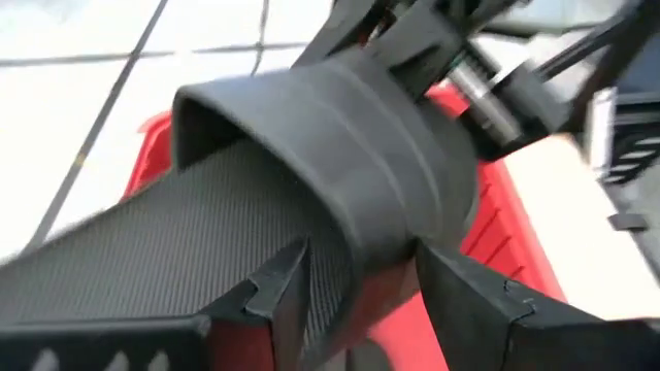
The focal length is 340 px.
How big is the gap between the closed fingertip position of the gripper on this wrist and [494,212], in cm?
28.6

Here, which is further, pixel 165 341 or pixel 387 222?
pixel 387 222

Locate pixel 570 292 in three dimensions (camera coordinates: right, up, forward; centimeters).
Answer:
(34.3, -14.8, 47.6)

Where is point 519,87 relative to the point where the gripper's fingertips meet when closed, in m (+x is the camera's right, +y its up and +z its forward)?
(0.076, 0.066, 0.043)

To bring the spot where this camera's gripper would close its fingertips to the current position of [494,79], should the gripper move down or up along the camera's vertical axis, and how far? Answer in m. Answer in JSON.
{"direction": "up", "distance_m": 0.075}

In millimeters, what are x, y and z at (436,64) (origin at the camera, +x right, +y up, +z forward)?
(49, 59, 158)

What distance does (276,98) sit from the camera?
11.4 centimetres

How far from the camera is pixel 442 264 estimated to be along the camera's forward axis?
8.5cm

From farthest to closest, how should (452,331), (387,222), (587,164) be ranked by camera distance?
(587,164) > (387,222) > (452,331)

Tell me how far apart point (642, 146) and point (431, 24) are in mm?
791

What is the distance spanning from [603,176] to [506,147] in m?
0.564

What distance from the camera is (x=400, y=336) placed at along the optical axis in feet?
1.459

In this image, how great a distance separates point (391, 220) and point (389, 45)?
9.2 cm

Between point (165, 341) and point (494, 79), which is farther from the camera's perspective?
point (494, 79)

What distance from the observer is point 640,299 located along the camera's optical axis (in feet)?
1.528

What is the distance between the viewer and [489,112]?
0.172 meters

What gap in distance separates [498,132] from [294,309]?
14.7 centimetres

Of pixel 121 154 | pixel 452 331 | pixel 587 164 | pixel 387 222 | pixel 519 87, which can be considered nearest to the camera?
pixel 452 331

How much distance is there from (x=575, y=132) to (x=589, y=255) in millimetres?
260

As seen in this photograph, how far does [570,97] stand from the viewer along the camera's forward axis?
2.025 ft

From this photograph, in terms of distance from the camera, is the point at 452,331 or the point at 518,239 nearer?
the point at 452,331

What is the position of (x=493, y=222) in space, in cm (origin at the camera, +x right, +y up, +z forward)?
(16.9, -3.5, 35.0)

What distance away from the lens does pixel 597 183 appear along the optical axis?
57.6cm

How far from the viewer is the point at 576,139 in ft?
2.082

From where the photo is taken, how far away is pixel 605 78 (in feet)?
1.799

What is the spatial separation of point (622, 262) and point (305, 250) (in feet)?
1.989

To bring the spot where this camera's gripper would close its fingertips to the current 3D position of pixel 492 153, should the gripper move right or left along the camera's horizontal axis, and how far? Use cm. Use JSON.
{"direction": "right", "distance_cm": 7.9}
